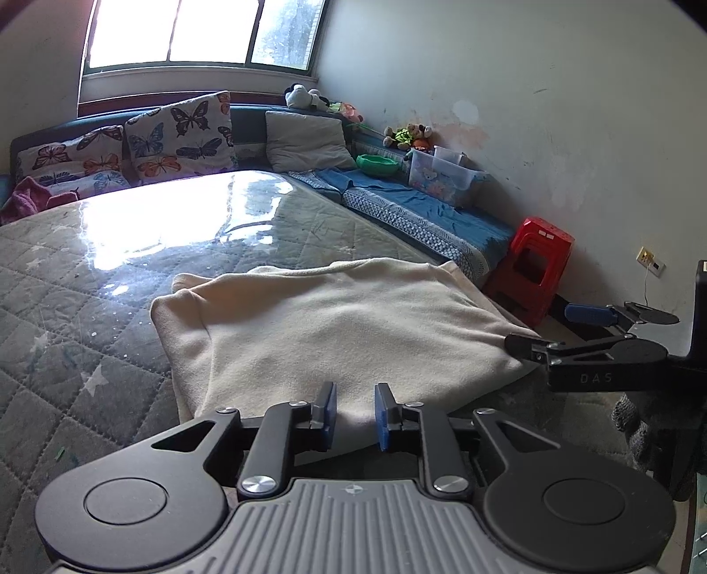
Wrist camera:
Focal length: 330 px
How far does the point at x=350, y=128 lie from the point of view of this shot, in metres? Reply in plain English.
About 2.16 meters.
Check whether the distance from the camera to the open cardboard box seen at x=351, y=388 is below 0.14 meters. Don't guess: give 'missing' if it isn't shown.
missing
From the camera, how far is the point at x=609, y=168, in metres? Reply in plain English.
Its depth is about 1.26 meters.
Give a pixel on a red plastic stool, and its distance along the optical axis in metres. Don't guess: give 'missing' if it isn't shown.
x=530, y=269, 1.58 meters
